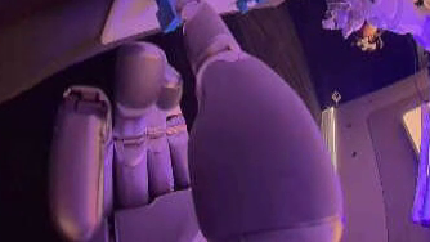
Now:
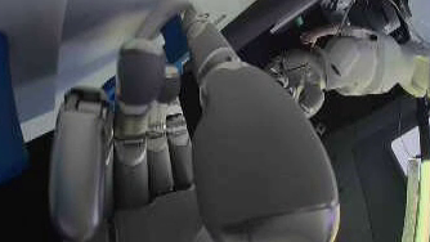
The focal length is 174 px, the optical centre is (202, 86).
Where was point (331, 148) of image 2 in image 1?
[346, 115]
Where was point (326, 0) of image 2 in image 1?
out of view
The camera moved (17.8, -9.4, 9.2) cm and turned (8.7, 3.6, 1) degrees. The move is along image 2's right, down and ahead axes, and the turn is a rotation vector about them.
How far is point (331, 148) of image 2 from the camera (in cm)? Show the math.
Same point in image 1: (346, 115)
Lens distortion: too large to triangulate
Estimated depth ≈ 214.2 cm
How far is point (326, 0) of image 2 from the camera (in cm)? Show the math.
Same point in image 1: out of view, so can't triangulate
Estimated depth ≈ 131.5 cm
